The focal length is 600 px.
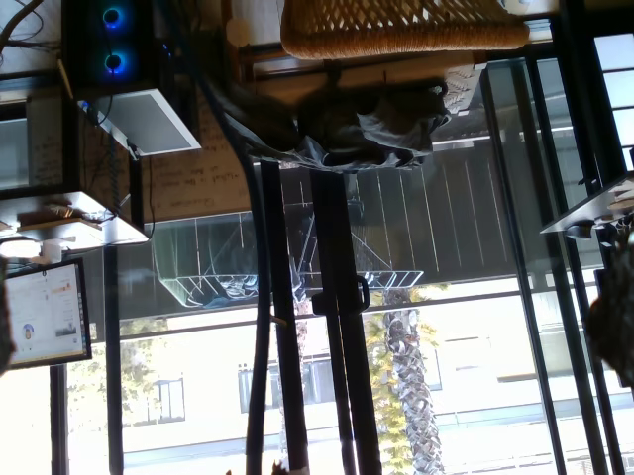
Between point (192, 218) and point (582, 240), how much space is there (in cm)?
154.1

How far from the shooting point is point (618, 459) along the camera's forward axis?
2.215 meters

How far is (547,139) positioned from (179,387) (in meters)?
1.845

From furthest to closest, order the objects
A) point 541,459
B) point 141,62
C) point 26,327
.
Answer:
point 541,459 > point 26,327 > point 141,62

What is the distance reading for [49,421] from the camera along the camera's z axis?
243.2cm

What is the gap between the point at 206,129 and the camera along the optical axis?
7.961 ft

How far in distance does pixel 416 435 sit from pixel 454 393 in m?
0.230

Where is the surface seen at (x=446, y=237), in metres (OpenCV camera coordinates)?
(0.563, -0.015, 2.579)

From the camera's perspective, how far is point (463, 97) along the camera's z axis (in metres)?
2.093

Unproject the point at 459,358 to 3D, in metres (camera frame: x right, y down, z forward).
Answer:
(0.590, 0.479, 2.471)

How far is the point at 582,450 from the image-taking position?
227.5 centimetres

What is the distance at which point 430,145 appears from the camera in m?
2.086

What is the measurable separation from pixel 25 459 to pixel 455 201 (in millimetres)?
2047

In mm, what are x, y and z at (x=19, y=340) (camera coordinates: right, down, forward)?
(-947, 319, 1953)

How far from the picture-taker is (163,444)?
2483 mm

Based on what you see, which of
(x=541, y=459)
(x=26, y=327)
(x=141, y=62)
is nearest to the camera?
(x=141, y=62)

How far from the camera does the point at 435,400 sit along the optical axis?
2.456 meters

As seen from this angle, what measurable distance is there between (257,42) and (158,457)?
1672mm

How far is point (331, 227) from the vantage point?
96.87 inches

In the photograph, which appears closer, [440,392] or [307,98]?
[307,98]

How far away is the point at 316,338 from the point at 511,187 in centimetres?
103.1

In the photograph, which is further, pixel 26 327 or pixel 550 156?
pixel 550 156

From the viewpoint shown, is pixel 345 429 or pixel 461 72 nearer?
pixel 461 72
